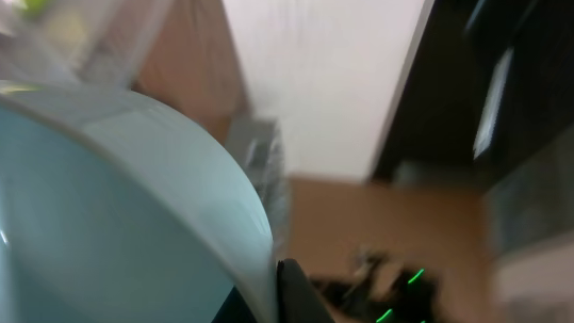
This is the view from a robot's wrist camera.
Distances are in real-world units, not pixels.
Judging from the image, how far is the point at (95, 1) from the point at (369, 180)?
3.9 ft
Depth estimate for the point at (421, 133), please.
4.2 ft
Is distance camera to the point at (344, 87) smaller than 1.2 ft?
no
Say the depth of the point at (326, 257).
4.0 ft
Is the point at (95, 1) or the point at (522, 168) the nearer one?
the point at (95, 1)
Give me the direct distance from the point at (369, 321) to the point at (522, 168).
3.7 ft
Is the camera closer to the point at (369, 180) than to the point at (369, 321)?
no
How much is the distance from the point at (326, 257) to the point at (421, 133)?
1.9 ft
